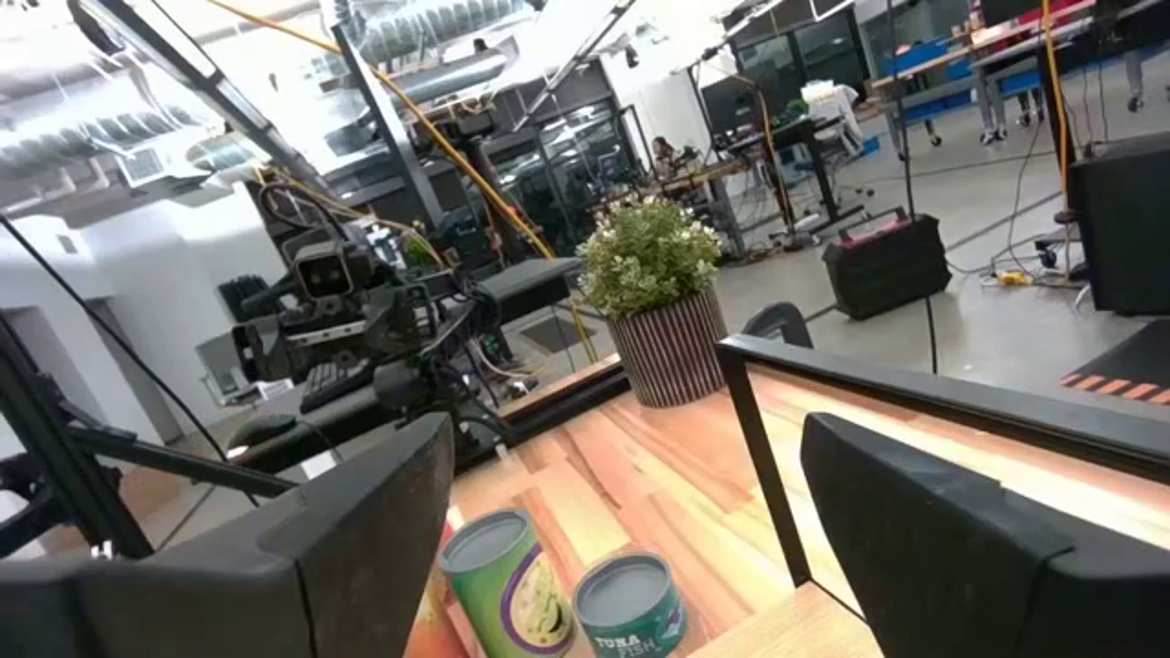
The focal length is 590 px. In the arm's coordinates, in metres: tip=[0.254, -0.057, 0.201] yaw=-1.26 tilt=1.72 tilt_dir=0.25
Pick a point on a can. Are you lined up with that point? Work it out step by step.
Can: pixel (498, 567)
Spot straight below the gripper: below the image
Gap right in the image ~ -0.115 m
Gap up in the image ~ 0.218 m
Image right, in the arm's axes = (cos(yaw), sin(yaw)) = (cos(-1.26), sin(-1.26)) = (0.306, -0.952)
Image up, in the arm's axes = (-sin(yaw), cos(yaw)) = (0.952, 0.306)
Move = gap right * image right + gap up * image up = -0.115 * (0.306, -0.952) + 0.218 * (0.952, 0.306) = (0.172, 0.176) m
Target = tip + move = (0.254, -0.057) + (0.172, 0.176) = (0.426, 0.119) m
Distance to move = sqrt(0.172**2 + 0.176**2) = 0.246 m
Lined up (within 0.02 m)? 0.246 >= 0.02, so no
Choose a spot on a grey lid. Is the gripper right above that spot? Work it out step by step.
Grey lid: pixel (624, 587)
Spot straight below the gripper: below the image
Gap right in the image ~ -0.051 m
Gap up in the image ~ 0.232 m
Image right, in the arm's axes = (cos(yaw), sin(yaw)) = (cos(-1.26), sin(-1.26)) = (0.306, -0.952)
Image up, in the arm's axes = (-sin(yaw), cos(yaw)) = (0.952, 0.306)
Move = gap right * image right + gap up * image up = -0.051 * (0.306, -0.952) + 0.232 * (0.952, 0.306) = (0.205, 0.120) m
Target = tip + move = (0.254, -0.057) + (0.205, 0.120) = (0.459, 0.063) m
Distance to move = sqrt(0.205**2 + 0.120**2) = 0.238 m
Lined up (within 0.02 m)? 0.238 >= 0.02, so no
